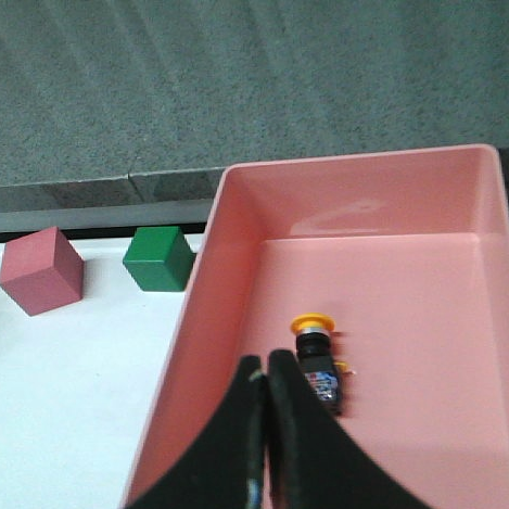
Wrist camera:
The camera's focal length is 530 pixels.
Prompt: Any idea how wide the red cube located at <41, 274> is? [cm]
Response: 8.8 centimeters.

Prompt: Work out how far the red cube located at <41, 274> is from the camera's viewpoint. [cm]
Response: 53.7 centimeters.

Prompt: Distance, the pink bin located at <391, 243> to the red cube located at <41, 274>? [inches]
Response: 13.7 inches.

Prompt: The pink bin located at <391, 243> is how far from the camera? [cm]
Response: 52.1 centimeters.

